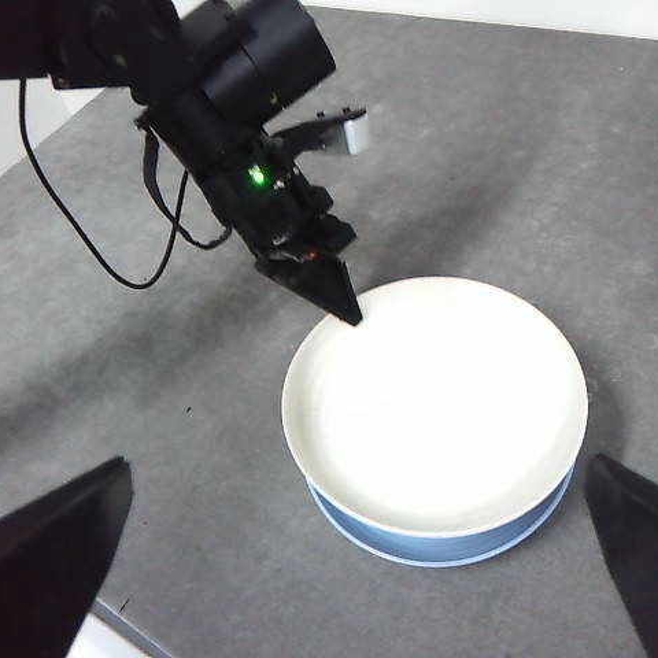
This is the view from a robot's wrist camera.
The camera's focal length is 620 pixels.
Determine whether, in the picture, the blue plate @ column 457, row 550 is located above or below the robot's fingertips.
Below.
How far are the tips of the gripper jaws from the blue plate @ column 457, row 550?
About 0.300 m.
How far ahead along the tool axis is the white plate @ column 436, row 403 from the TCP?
About 0.280 m.
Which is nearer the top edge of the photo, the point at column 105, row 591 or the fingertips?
The fingertips.
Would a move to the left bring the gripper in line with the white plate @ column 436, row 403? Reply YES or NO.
NO.
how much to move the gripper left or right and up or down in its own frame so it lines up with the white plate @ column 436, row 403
Right 0.055 m and down 0.135 m.
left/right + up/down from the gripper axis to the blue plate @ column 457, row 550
Right 0.063 m and down 0.203 m.
